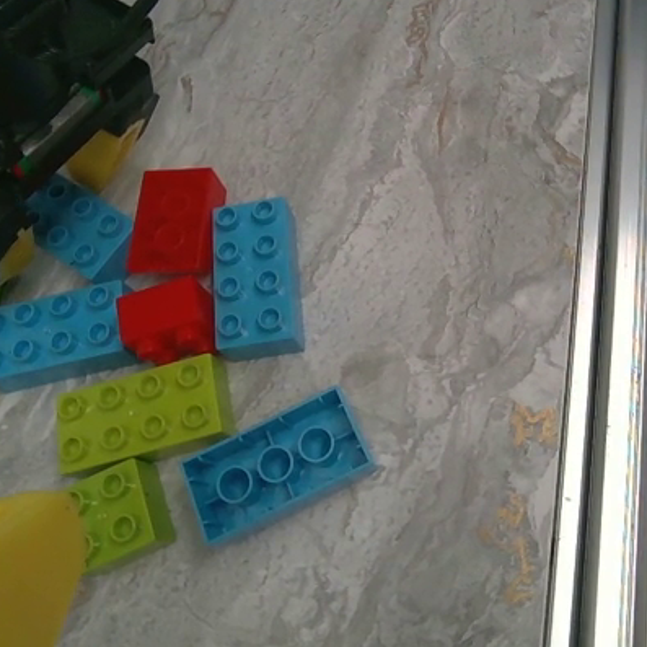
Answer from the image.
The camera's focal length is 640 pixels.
Query: Judging by the image, how wide do you think the blue brick near (x=305, y=452) is?
A: 1.7 cm B: 3.3 cm
Result: B
Query: Tell me how far into the scene the blue brick near (x=305, y=452) sits, measured from the camera.
A: 5.2 cm B: 8.5 cm C: 14.0 cm D: 23.0 cm
Result: D
Query: Estimate how far from the lens the lime green brick near (x=124, y=512) is.
A: 90.2 cm B: 23.0 cm C: 45.5 cm D: 178.8 cm
Result: B
